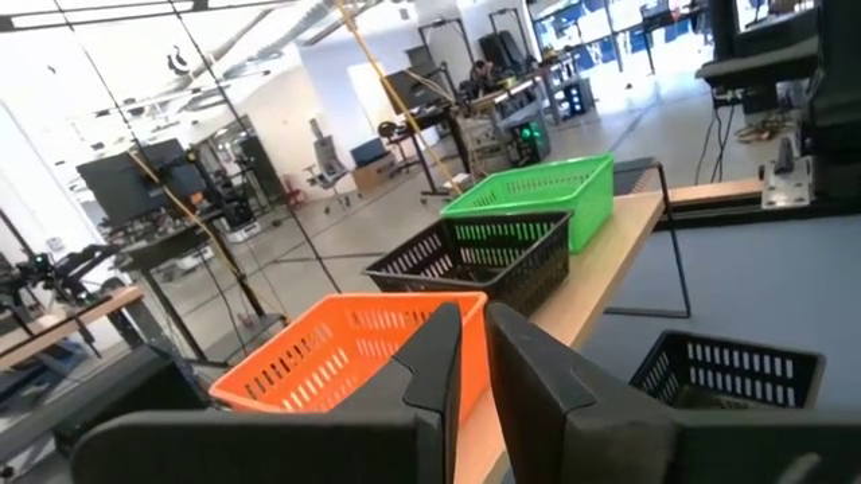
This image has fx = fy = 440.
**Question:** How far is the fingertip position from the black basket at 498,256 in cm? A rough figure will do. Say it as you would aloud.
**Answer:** thirty centimetres

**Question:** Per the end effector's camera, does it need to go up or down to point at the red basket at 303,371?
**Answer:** down

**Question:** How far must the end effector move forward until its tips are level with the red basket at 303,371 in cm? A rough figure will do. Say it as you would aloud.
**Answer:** seventeen centimetres

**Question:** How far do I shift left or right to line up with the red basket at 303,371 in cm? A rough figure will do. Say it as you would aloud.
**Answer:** left by eleven centimetres

